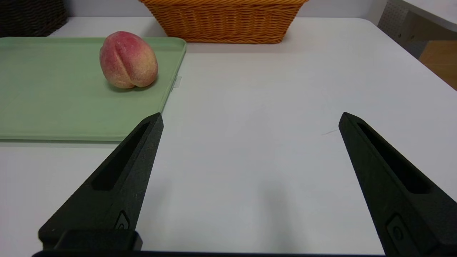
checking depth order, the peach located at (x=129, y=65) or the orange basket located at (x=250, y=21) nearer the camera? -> The peach.
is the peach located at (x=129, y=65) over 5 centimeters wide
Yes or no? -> Yes.
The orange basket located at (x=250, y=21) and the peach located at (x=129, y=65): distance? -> Approx. 229 millimeters.
